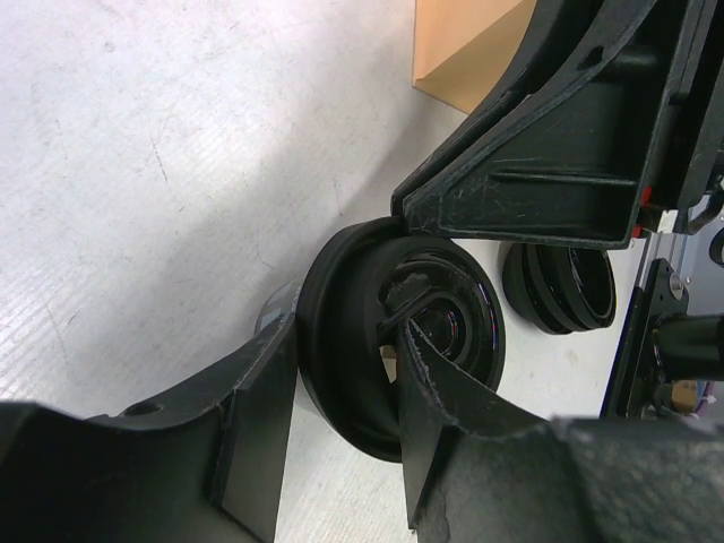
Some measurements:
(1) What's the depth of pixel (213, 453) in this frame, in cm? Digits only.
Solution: 6.6
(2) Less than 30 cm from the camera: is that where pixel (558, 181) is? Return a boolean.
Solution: True
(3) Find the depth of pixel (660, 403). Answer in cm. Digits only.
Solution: 42.8
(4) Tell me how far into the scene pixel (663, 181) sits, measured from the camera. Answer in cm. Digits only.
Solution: 15.7
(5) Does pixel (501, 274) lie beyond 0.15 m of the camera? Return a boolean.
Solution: True
